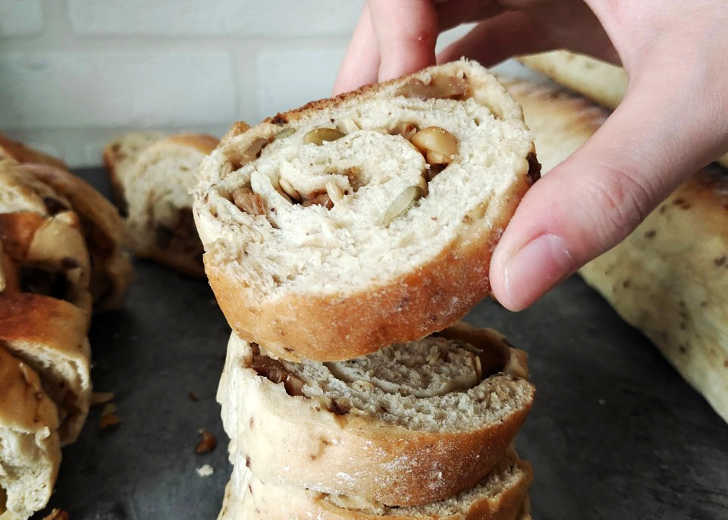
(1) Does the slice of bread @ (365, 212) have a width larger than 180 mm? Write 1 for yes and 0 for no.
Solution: 0
